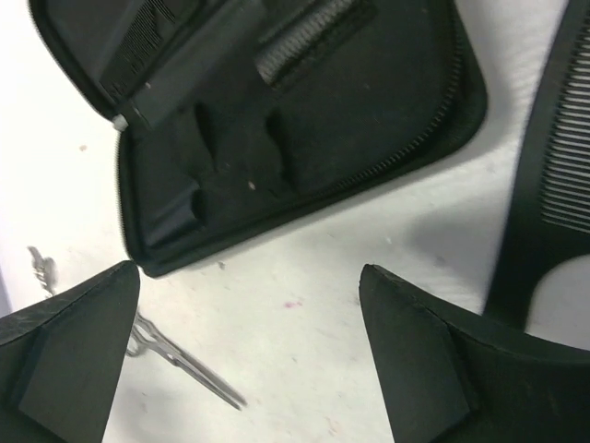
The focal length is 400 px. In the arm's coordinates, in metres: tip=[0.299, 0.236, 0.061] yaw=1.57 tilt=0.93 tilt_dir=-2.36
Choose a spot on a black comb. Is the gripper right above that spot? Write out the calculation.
Black comb: at (587, 138)
Spot straight below the gripper: (331, 236)
Gap right in the picture ~ 0.087 m
Gap up in the picture ~ 0.049 m
Picture right, in the arm's axes = (cos(yaw), sin(yaw)) = (cos(1.57), sin(1.57)) = (0.001, 1.000)
Picture up, in the arm's axes = (-sin(yaw), cos(yaw)) = (-1.000, 0.001)
Move = gap right * picture right + gap up * picture up = 0.087 * (0.001, 1.000) + 0.049 * (-1.000, 0.001) = (-0.049, 0.087) m
Goal = tip + move = (0.299, 0.236) + (-0.049, 0.087) = (0.250, 0.323) m
Length of the move = sqrt((-0.049)**2 + 0.087**2) = 0.100 m
Lined up (within 0.02 m)? 0.100 >= 0.02, so no
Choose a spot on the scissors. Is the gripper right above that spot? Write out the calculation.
Scissors: at (182, 360)
Spot straight below the gripper: (331, 236)
Gap right in the picture ~ -0.124 m
Gap up in the picture ~ -0.124 m
Picture right, in the arm's axes = (cos(yaw), sin(yaw)) = (cos(1.57), sin(1.57)) = (0.001, 1.000)
Picture up, in the arm's axes = (-sin(yaw), cos(yaw)) = (-1.000, 0.001)
Move = gap right * picture right + gap up * picture up = -0.124 * (0.001, 1.000) + (-0.124) * (-1.000, 0.001) = (0.124, -0.124) m
Goal = tip + move = (0.299, 0.236) + (0.124, -0.124) = (0.423, 0.112) m
Length of the move = sqrt(0.124**2 + (-0.124)**2) = 0.175 m
Lined up (within 0.02 m)? 0.175 >= 0.02, so no
